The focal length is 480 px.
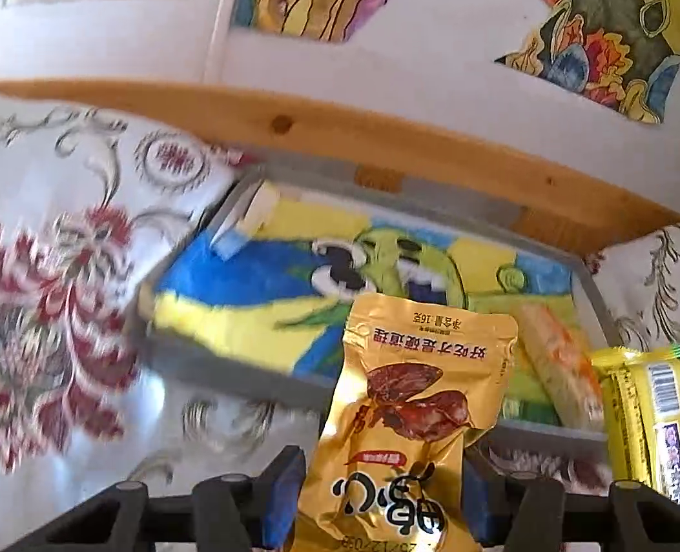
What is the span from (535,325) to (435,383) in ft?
0.80

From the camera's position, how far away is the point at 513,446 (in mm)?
284

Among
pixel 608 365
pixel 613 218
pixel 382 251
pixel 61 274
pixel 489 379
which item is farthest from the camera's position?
pixel 613 218

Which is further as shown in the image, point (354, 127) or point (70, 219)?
point (354, 127)

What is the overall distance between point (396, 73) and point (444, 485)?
469mm

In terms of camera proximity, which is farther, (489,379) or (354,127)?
(354,127)

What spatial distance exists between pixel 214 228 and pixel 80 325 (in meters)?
0.14

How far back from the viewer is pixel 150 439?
0.28 m

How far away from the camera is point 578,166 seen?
53.8 cm

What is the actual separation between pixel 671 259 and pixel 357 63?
0.39 metres

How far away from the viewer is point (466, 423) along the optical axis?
0.467 ft

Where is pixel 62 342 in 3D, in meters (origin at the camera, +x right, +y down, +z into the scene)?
(-0.176, 0.036, 0.264)

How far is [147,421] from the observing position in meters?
0.28

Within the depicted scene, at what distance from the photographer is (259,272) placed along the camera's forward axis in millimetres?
389

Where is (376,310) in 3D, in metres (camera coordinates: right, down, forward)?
(0.013, 0.013, 0.173)

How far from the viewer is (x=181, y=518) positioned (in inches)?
3.35

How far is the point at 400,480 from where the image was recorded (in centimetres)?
13.4

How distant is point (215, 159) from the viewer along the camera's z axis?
42.2cm

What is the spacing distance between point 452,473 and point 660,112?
593 millimetres

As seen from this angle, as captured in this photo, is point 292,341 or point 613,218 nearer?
point 292,341

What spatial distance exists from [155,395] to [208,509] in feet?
0.78

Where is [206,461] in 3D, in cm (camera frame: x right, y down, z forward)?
(-8.6, 11.5, 27.7)

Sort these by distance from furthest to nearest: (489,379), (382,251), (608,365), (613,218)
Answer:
(613,218) > (382,251) > (608,365) > (489,379)
